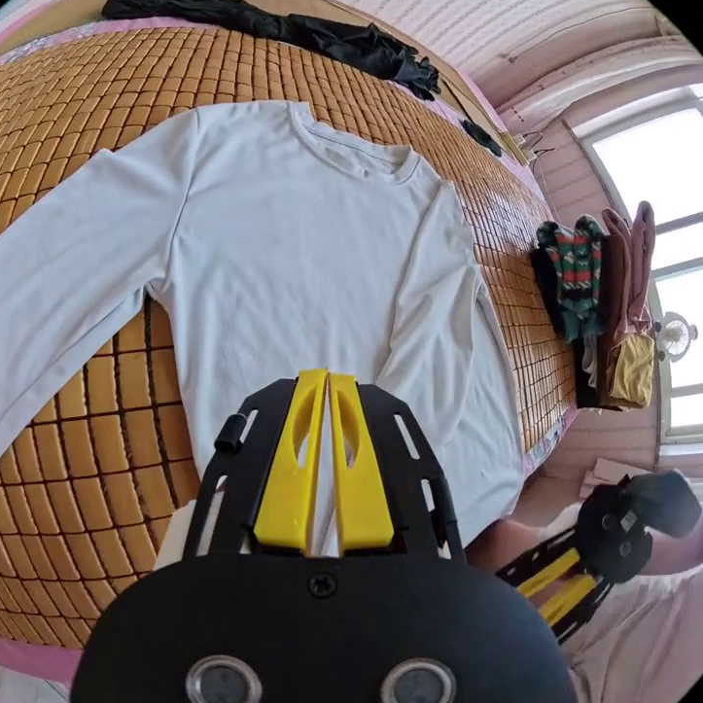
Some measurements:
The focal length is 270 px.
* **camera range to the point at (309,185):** 30.5 centimetres
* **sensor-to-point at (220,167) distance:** 24.0 centimetres
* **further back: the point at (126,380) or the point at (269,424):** The point at (126,380)
